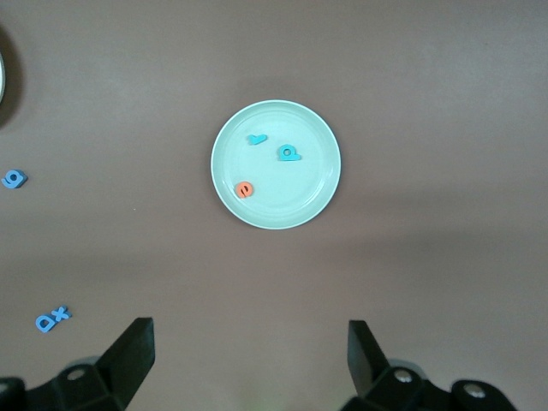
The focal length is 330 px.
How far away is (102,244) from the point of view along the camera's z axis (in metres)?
0.559

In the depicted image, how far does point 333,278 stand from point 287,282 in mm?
80

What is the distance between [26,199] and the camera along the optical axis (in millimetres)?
540

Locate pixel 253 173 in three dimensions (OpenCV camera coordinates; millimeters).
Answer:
(-35, -53, 527)

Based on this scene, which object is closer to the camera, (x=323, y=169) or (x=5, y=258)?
(x=323, y=169)

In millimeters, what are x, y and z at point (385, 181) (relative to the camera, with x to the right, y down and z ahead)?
(177, -42, 535)

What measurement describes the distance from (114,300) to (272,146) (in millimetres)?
387

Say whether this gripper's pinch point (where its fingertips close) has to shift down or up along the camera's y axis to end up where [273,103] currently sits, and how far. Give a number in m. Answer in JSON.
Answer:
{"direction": "up", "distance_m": 0.213}

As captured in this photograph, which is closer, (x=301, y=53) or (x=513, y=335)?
(x=301, y=53)

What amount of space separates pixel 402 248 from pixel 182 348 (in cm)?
43.2

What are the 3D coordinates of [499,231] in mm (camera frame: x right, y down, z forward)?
(377, 42, 554)

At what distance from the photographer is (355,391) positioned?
0.623 metres

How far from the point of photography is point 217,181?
0.511 meters

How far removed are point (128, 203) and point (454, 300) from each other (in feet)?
1.921

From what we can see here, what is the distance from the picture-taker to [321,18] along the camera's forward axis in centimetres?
48.1

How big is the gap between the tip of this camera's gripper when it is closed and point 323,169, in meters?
0.385

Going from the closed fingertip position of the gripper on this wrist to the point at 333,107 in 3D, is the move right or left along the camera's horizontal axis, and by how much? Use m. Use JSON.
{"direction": "right", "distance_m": 0.099}

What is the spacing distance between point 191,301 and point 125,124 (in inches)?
12.43

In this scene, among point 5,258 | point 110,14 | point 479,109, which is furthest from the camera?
point 5,258

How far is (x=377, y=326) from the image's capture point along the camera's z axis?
593mm

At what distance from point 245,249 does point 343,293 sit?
0.188m

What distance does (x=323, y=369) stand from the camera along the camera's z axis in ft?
2.008

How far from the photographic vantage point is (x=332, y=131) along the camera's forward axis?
518 mm

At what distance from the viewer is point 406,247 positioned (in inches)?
22.03

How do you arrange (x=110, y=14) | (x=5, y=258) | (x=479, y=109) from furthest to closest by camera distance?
(x=5, y=258) → (x=479, y=109) → (x=110, y=14)

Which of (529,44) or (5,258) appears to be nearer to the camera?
(529,44)

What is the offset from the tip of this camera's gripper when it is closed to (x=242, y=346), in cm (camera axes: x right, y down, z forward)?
(-5.0, 19.5, 43.9)
